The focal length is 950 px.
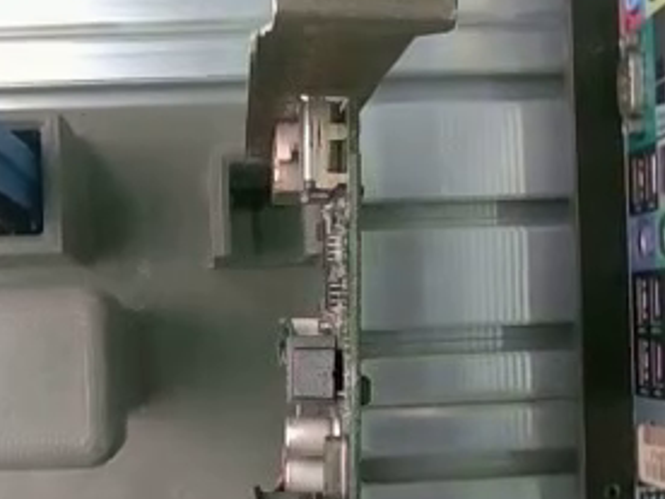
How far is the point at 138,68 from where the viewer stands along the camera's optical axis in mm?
302

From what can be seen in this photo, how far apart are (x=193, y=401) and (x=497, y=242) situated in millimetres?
109

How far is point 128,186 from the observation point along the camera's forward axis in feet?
0.963

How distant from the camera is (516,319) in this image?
0.308 meters

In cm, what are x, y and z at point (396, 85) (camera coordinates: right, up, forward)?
(2.0, 5.1, 31.1)

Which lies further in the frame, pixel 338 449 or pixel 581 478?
pixel 581 478

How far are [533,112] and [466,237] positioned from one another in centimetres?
4.5

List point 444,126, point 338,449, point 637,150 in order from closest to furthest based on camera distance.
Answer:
point 338,449 < point 637,150 < point 444,126

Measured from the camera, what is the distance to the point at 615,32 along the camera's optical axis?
0.299 meters

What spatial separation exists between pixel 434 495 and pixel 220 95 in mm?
144

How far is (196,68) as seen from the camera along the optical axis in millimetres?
304

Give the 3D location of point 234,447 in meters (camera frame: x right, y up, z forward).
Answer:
(-0.030, -0.062, 0.290)

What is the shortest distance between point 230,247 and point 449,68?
0.332ft

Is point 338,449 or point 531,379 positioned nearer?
point 338,449

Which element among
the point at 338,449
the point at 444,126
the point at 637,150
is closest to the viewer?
the point at 338,449

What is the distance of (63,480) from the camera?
28.2cm

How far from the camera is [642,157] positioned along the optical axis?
0.286 meters

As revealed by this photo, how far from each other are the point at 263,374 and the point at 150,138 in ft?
0.266

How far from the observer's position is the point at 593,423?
0.291m

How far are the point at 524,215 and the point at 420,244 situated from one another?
34 mm

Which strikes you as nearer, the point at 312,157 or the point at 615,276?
the point at 312,157

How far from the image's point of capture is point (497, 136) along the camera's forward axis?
312mm

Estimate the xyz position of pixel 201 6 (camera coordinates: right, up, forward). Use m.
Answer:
(-0.042, 0.076, 0.305)
